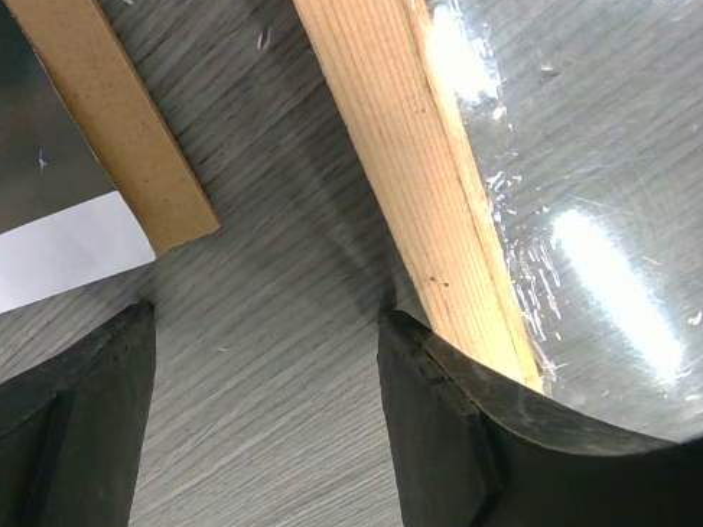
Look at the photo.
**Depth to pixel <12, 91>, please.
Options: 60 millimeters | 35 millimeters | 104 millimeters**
104 millimeters

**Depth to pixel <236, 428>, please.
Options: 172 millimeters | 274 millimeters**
172 millimeters

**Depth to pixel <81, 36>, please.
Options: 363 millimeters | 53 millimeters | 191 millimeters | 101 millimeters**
101 millimeters

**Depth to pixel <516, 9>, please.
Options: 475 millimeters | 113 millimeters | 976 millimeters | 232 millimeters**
113 millimeters

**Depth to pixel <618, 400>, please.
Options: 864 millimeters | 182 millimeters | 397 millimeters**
182 millimeters

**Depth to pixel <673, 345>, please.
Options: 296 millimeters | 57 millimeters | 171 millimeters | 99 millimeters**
171 millimeters

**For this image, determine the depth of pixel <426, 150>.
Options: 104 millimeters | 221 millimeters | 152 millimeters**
104 millimeters

